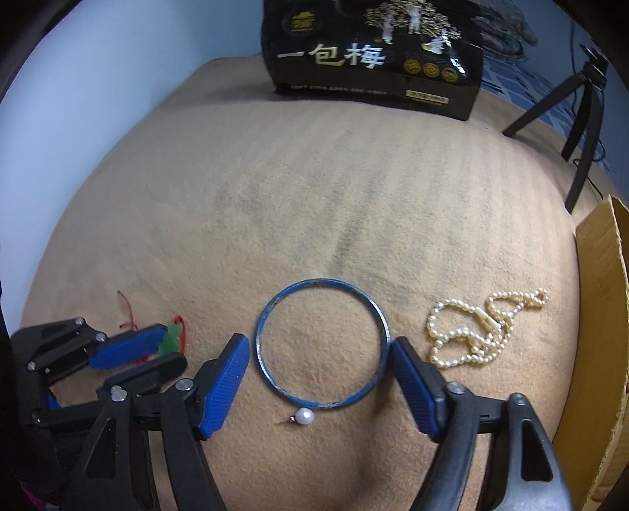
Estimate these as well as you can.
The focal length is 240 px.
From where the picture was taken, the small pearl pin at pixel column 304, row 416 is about 10.3 cm away.
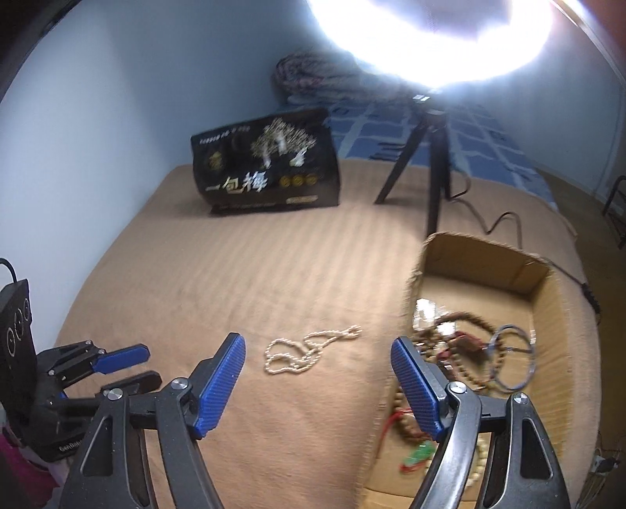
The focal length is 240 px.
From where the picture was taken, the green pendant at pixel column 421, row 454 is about 14.4 cm away.
